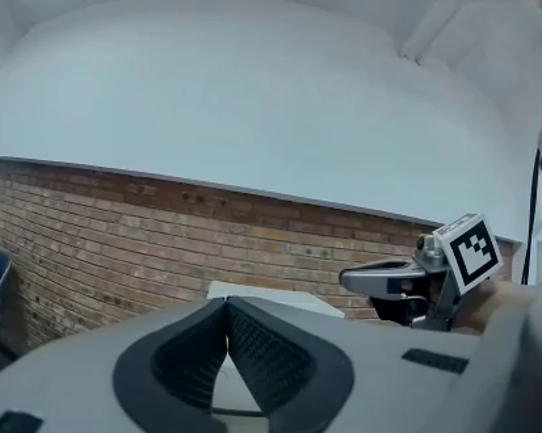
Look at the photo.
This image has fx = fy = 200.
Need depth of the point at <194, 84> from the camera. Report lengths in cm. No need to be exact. 88
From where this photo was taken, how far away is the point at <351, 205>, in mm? 958
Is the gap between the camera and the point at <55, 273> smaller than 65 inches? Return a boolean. true
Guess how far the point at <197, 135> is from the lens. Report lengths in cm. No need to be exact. 84
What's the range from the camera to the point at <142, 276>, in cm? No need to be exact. 81
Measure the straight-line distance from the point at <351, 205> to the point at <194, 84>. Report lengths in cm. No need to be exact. 102
